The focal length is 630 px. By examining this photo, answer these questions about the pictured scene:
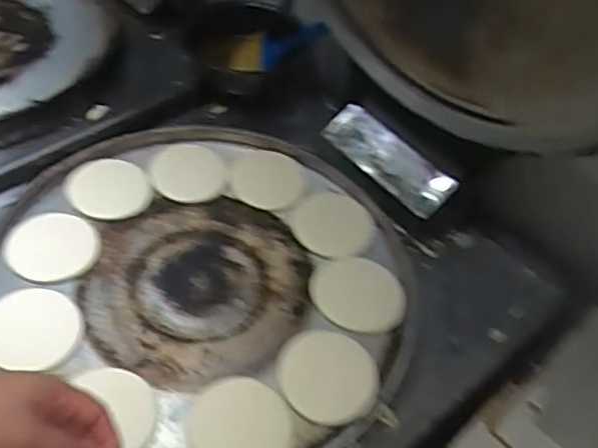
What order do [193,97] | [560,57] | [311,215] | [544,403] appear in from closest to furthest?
[560,57]
[544,403]
[311,215]
[193,97]

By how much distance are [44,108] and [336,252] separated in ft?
1.585

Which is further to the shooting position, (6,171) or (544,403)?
(6,171)

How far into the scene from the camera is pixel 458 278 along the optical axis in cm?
85.9

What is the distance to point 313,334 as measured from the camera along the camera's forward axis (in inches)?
28.73

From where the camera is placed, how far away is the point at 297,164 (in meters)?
0.873

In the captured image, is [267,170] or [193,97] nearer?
[267,170]

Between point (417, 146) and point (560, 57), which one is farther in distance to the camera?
point (417, 146)

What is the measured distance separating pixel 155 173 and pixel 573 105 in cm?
51.3

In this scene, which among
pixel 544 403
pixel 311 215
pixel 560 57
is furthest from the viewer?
pixel 311 215

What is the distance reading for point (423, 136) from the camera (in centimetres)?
85.2

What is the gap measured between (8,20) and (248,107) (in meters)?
0.448

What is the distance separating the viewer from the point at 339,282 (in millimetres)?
785

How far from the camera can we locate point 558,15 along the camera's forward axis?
63.0cm

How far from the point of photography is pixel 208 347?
71.7 centimetres

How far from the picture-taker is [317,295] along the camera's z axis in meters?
0.773

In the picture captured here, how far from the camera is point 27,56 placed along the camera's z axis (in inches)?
37.59

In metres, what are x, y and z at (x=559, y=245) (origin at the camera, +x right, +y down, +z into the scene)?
(0.342, 0.028, 0.843)

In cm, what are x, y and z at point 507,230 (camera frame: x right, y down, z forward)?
(28.4, 0.9, 87.2)

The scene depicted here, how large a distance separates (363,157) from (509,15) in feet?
0.998

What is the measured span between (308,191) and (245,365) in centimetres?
26.8

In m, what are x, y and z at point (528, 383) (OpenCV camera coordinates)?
(0.266, 0.186, 0.743)

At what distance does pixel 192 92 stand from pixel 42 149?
24.1cm
